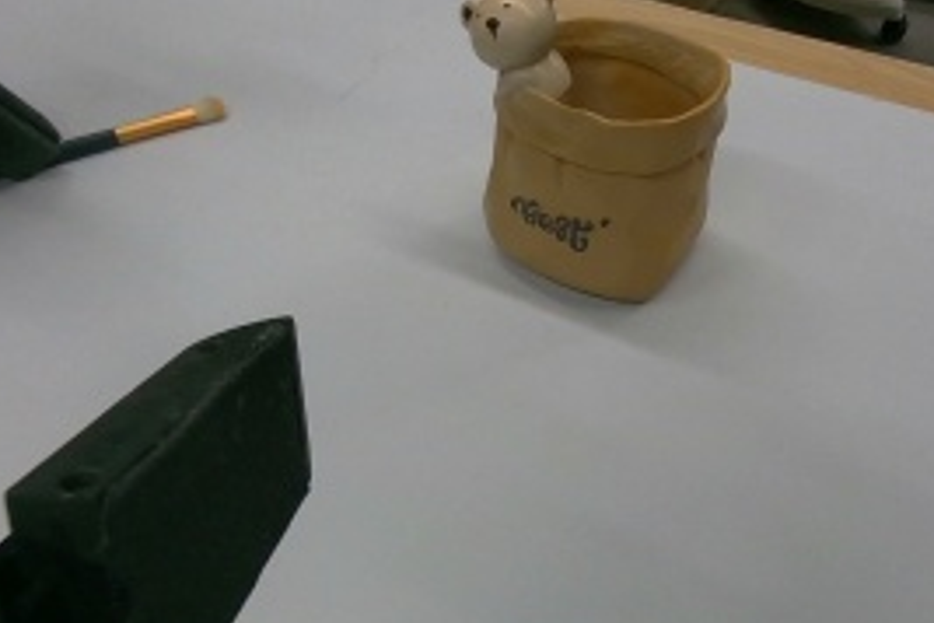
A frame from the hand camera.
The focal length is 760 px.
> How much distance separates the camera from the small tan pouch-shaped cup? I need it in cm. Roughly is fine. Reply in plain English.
The small tan pouch-shaped cup appears at a camera distance of 23cm.
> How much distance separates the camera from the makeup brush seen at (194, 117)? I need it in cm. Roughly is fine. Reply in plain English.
The makeup brush seen at (194, 117) appears at a camera distance of 36cm.
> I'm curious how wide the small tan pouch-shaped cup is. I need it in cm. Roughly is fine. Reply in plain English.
The width of the small tan pouch-shaped cup is 7cm.
